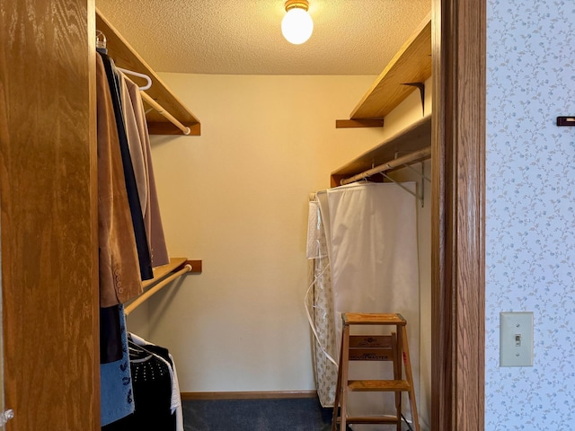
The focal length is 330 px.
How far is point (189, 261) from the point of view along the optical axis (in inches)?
99.0

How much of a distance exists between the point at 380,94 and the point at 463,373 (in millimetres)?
1738

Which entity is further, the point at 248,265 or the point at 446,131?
the point at 248,265

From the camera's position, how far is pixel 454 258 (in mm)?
689

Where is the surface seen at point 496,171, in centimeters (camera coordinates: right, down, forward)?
(43, -9, 69)

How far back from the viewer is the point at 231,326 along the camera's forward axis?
8.34ft

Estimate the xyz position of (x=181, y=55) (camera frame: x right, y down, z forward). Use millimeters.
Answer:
(-688, -1045, 2172)

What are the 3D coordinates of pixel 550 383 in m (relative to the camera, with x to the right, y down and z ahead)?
(0.56, 0.36, 0.71)

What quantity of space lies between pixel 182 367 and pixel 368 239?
5.63ft

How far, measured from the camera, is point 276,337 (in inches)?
101

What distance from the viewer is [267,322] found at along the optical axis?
255 centimetres

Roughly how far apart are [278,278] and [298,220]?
0.47m

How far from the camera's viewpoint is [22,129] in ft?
2.00

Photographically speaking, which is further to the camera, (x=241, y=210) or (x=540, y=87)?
(x=241, y=210)

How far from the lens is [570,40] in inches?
27.4

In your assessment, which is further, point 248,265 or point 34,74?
point 248,265

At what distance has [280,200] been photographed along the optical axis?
2.55 m

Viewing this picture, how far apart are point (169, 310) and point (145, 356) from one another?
1.08 m

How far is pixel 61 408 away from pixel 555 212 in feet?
3.74

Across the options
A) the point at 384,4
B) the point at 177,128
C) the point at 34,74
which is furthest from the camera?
the point at 177,128

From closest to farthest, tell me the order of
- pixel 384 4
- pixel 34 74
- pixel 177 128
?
pixel 34 74 < pixel 384 4 < pixel 177 128

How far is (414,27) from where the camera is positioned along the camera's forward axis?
183 centimetres
